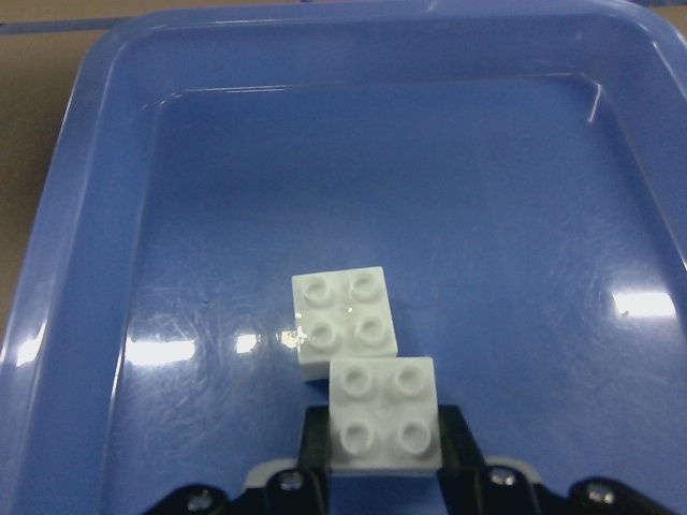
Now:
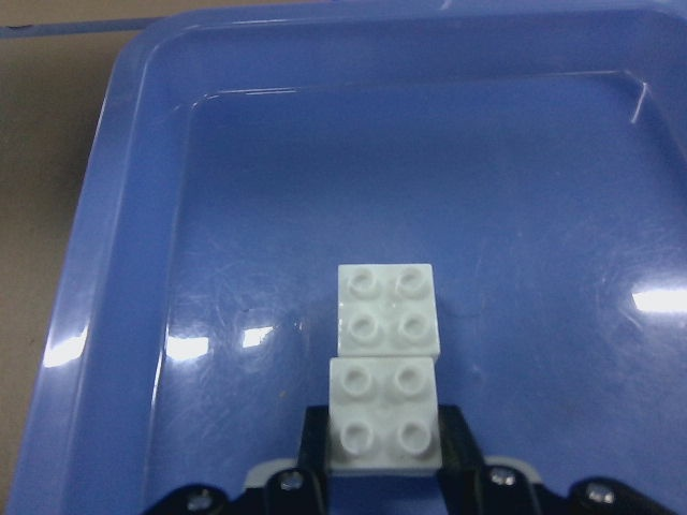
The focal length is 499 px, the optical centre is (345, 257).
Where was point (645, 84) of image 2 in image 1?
[600, 85]
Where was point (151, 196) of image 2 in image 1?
[116, 192]
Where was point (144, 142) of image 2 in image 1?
[109, 138]
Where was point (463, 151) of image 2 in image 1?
[423, 150]
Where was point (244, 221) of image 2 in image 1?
[207, 216]
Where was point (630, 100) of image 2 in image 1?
[586, 100]
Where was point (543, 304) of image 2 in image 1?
[494, 295]
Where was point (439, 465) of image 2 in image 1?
on the gripper
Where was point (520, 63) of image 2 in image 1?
[480, 65]
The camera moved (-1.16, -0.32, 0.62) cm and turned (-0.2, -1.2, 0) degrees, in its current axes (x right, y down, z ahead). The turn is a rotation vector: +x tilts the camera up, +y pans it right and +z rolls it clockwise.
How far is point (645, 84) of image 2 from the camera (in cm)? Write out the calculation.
Match in image 1: (600, 85)
Lens distortion: small
Corrected for the turn = (600, 85) rotated by (0.2, 1.2, 0) degrees = (614, 81)
Shift in x = 614 - 645 = -31 px
Pixels from centre = 614 - 345 = 269 px
Depth = (focal length * move right - pixels from centre * move ahead) / shift = (499 * (-1.16) - 269 * 0.62) / (-31) = (-578.84 - 166.78) / (-31) = -745.62 / (-31) = 24.1 cm
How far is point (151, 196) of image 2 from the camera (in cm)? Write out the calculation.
Match in image 1: (116, 192)
Lens distortion: small
Corrected for the turn = (116, 192) rotated by (0.2, 1.2, 0) degrees = (128, 191)
Shift in x = 128 - 151 = -23 px
Pixels from centre = 128 - 345 = -217 px
Depth = (focal length * move right - pixels from centre * move ahead) / shift = (499 * (-1.16) - (-217) * 0.62) / (-23) = (-578.84 - (-134.54)) / (-23) = -444.3 / (-23) = 19.3 cm
